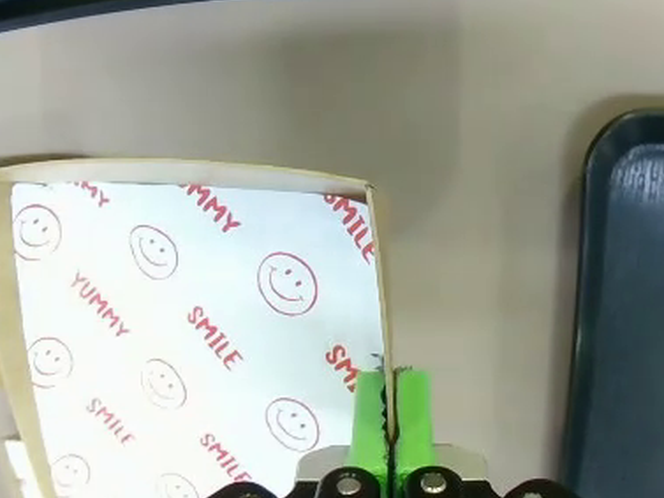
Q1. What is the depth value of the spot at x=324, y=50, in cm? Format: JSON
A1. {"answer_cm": 31.6}

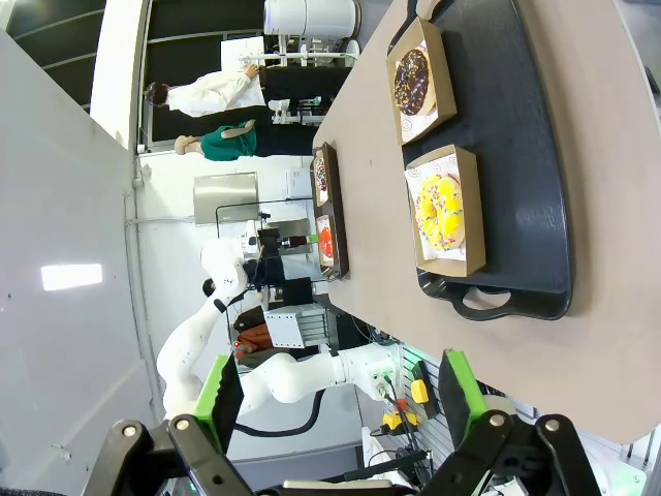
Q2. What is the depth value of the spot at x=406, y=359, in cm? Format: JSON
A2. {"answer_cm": 103.5}

